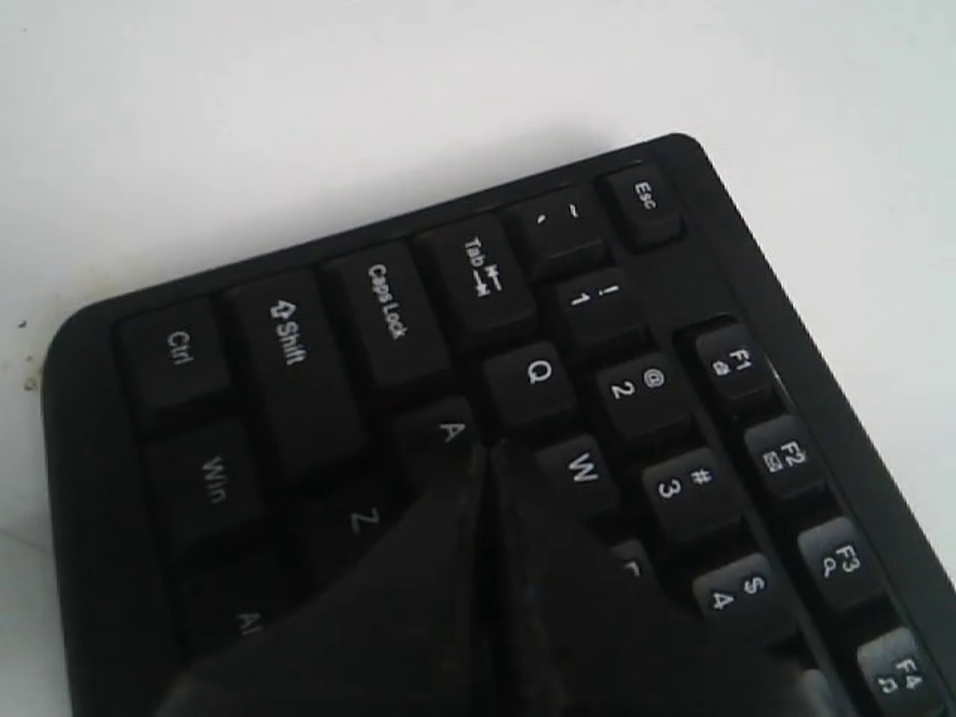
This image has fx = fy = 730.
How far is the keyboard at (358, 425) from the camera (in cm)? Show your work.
True span: about 14.7 cm
Edges: (45, 425), (859, 425)
Span in pixels = 859 - 45 = 814 px
Distance = focal length * true span / span in pixels = 730 * 14.7 / 814 = 13.2 cm
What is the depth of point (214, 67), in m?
0.178
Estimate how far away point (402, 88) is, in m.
0.182
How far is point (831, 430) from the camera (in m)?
0.136
